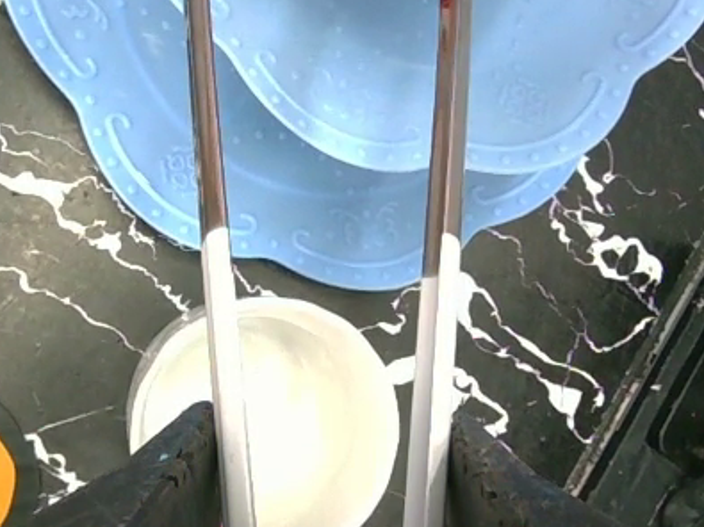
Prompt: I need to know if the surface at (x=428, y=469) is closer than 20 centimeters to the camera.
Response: Yes

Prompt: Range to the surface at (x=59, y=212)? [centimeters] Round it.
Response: 31 centimeters

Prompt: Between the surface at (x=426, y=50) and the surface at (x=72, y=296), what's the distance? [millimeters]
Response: 171 millimeters

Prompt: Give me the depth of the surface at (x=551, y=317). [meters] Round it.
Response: 0.38 meters

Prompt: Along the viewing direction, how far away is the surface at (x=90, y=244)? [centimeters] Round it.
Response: 31 centimeters

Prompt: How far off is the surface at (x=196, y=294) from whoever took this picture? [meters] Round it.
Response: 0.32 meters

